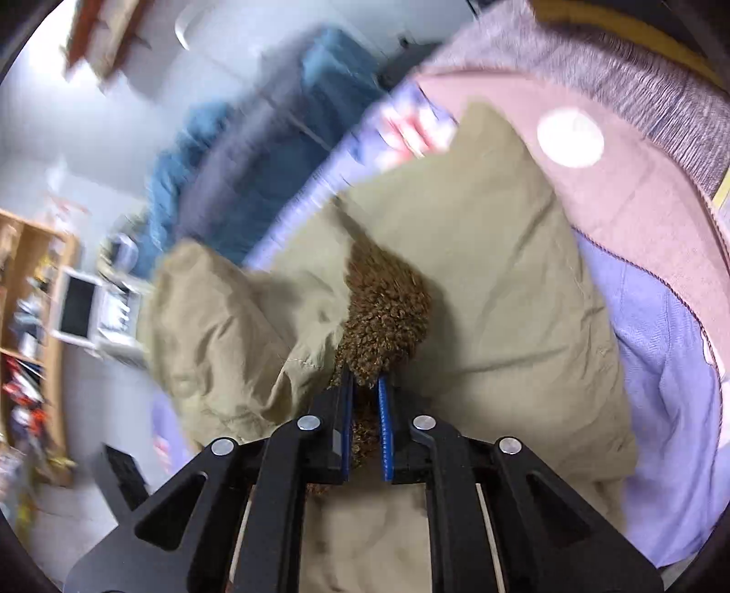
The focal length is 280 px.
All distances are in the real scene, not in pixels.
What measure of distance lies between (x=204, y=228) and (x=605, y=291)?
119.8 centimetres

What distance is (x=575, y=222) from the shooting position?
17.1 centimetres

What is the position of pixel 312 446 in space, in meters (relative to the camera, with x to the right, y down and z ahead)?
(-0.014, 0.040, 0.069)

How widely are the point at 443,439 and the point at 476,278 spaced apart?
0.340ft

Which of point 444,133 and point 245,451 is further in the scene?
point 444,133

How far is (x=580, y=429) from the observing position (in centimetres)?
9.7

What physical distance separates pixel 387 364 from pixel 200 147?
156.9 centimetres

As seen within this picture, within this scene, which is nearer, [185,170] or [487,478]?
[487,478]

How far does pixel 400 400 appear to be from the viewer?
3.52 inches

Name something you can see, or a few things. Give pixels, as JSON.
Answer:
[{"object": "lilac sheet", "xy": [662, 411]}]

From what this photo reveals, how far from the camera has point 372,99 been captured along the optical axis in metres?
0.639

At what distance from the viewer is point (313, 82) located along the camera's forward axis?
51.7 centimetres

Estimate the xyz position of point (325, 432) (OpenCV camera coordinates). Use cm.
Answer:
(-1.1, 3.8, 7.4)

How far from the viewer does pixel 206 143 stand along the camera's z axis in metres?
1.127

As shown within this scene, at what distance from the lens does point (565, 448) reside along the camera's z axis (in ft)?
0.326

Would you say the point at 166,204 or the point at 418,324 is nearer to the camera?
the point at 418,324

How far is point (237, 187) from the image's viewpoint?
0.729 metres

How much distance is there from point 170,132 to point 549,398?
6.069 ft
